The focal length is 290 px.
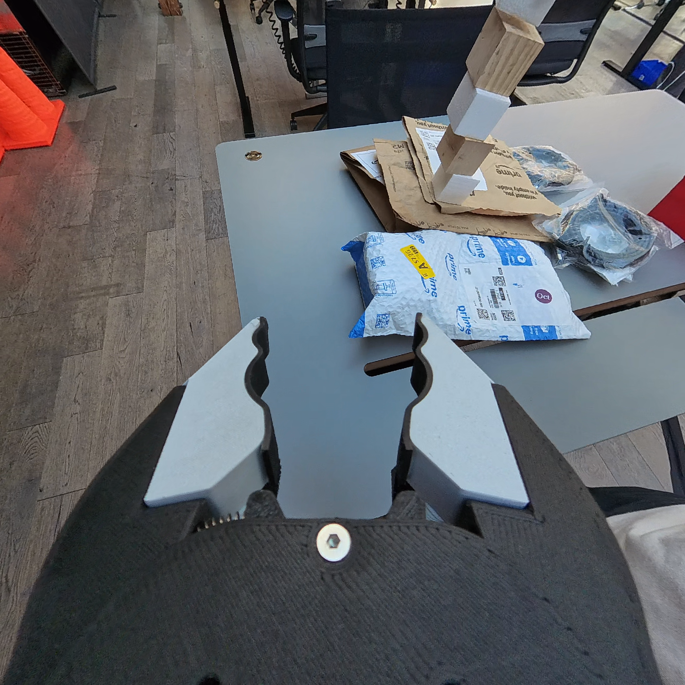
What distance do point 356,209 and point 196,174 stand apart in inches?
76.44

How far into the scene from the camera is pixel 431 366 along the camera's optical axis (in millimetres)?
97

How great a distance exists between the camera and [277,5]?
1.56 metres

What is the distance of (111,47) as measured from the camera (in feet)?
9.25

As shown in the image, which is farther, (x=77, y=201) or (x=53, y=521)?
(x=77, y=201)

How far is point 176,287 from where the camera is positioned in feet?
4.97

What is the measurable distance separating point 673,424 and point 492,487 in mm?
1841

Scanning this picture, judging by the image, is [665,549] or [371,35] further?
[371,35]

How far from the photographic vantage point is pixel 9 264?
155.8 cm

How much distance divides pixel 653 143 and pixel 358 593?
1.09 m

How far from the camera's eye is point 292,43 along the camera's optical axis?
171.5 centimetres

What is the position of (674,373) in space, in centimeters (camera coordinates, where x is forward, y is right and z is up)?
(40.6, 46.9, -4.4)

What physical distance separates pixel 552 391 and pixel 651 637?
0.772 ft

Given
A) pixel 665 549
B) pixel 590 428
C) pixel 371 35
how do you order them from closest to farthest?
pixel 665 549 → pixel 590 428 → pixel 371 35

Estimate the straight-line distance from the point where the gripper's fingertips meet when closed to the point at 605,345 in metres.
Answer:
0.47

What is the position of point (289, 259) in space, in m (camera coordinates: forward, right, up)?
(0.480, -0.089, 0.139)

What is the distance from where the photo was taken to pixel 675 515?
0.961 ft

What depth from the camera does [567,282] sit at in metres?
0.48

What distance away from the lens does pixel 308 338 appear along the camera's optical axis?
41.5 cm

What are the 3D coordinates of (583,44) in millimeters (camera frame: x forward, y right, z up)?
(1776, 1487, 1844)

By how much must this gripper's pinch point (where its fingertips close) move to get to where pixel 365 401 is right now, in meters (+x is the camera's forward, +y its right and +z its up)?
(0.223, 0.031, -0.092)

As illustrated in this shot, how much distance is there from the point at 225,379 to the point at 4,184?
2972 millimetres

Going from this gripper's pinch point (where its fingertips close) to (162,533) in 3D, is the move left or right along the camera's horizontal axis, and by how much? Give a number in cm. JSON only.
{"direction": "left", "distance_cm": 3.4}

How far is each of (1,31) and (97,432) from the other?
9.846 ft

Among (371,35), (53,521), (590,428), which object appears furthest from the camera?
(53,521)

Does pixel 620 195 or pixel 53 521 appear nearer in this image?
pixel 620 195

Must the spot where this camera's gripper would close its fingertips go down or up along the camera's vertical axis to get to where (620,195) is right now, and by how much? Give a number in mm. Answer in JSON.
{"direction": "up", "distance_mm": 285}
